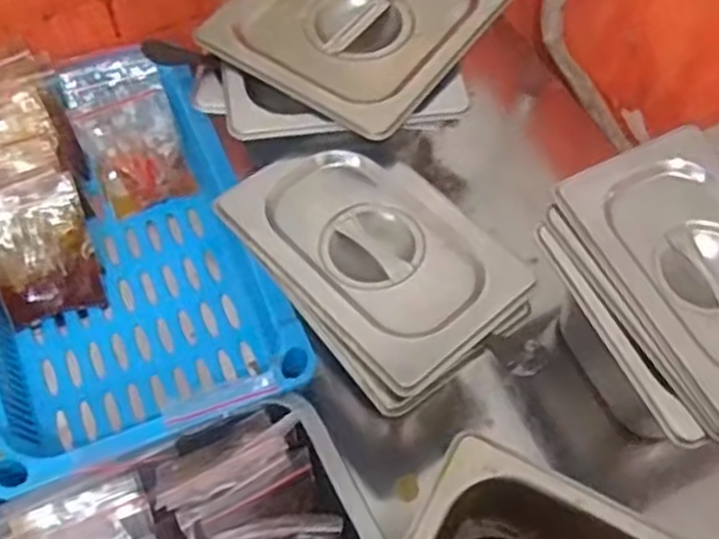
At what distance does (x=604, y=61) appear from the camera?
0.665m

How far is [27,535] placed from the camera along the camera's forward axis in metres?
0.441

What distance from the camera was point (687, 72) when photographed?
0.585 metres

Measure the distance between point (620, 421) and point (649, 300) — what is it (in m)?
0.114

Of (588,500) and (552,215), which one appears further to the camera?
(552,215)

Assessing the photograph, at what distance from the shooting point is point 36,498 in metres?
0.448

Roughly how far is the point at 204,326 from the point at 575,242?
26.1cm

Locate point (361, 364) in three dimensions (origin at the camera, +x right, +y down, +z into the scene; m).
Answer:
(0.001, 0.053, 0.431)

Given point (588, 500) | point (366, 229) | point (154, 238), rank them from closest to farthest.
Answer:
1. point (588, 500)
2. point (366, 229)
3. point (154, 238)

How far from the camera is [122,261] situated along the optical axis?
1.912ft

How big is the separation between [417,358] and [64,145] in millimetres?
332

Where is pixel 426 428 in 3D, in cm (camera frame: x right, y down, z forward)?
(5.2, 12.3, 59.9)

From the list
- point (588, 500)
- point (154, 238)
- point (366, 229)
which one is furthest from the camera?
point (154, 238)

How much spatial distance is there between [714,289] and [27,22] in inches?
19.49

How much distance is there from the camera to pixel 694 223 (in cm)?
47.2

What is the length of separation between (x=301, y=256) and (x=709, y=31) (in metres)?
0.337

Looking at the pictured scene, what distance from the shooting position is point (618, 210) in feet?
1.535

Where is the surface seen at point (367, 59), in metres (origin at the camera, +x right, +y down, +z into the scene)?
(0.006, -0.143, 0.535)

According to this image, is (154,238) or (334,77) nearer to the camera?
(334,77)

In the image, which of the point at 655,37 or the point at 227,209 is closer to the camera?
the point at 227,209

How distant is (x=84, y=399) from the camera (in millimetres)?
528

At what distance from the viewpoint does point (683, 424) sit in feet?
1.376

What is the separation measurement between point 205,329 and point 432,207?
18.9cm
